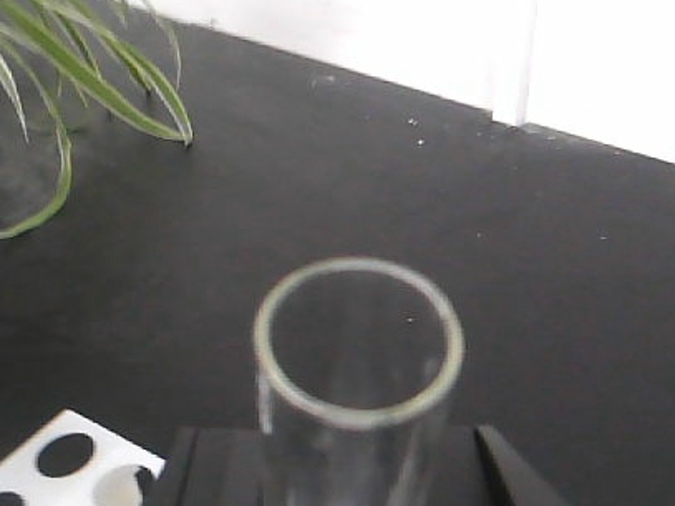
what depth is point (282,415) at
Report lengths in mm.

85

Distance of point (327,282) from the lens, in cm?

8.5

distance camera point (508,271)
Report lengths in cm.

55.4

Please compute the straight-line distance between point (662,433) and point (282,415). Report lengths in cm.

39.9

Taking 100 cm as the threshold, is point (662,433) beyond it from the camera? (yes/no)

No

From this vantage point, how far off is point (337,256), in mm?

582

